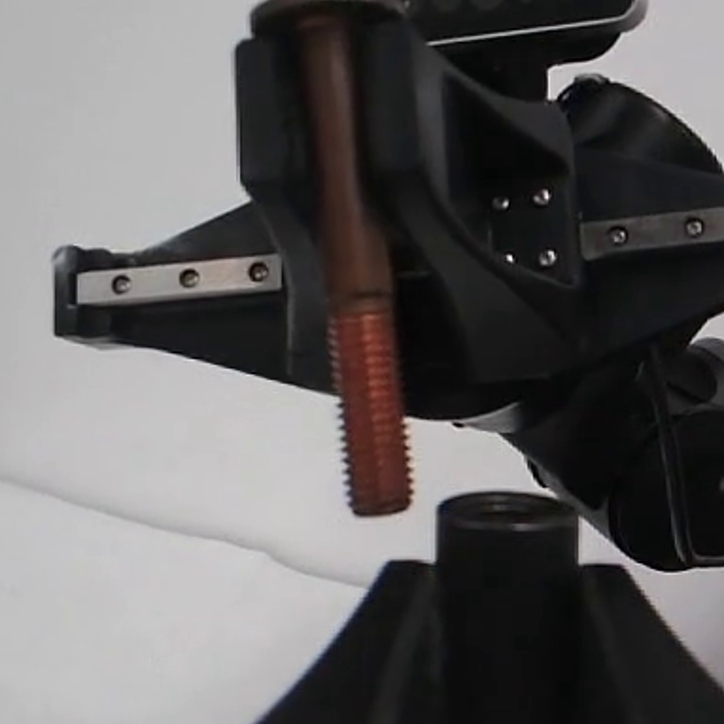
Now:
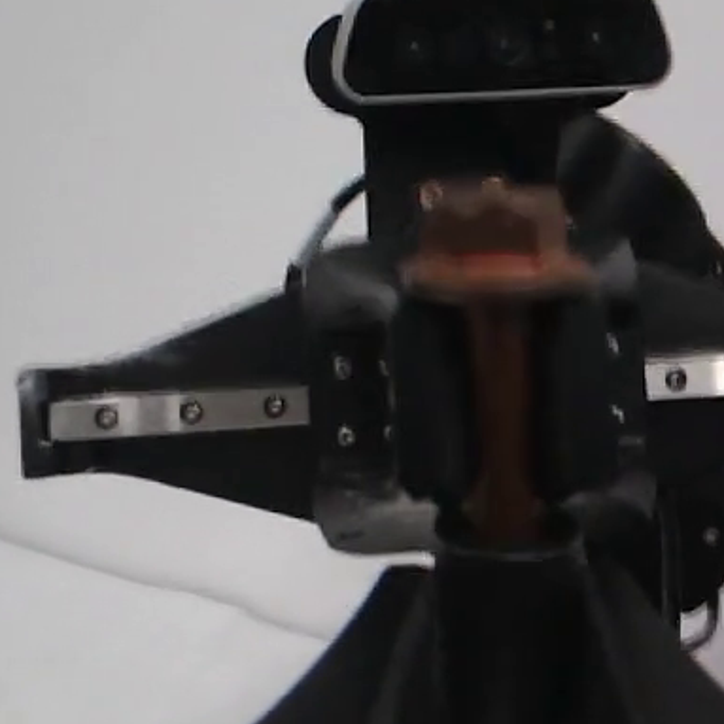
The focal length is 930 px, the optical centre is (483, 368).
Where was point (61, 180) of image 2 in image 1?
[79, 131]
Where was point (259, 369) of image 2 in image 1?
moved
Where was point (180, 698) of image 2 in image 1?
[213, 637]
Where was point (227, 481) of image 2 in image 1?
moved
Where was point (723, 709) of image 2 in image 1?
on the gripper
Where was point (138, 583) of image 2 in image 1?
[170, 532]
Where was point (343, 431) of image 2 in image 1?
moved
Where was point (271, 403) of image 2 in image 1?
moved
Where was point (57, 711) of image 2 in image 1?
[93, 649]
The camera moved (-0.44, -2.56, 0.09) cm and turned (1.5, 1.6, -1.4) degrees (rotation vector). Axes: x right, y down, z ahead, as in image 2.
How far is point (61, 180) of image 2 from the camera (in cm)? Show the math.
In image 1: (79, 131)
Lens distortion: small
Without the rotation = (79, 131) rotated by (-1.5, -1.6, 1.4) degrees = (56, 144)
Shift in y = 144 - 180 = -36 px
Pixels from centre = 144 - 368 = -224 px
Depth = (focal length × move down - pixels from centre × move ahead) / shift = (930 × (-2.56) - (-224) × 0.09) / (-36) = (-2380.8 - (-20.16)) / (-36) = -2360.64 / (-36) = 65.6 cm
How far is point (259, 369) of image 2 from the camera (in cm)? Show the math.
In image 1: it moved, so can't triangulate
Depth by eye ≈ 17.9 cm
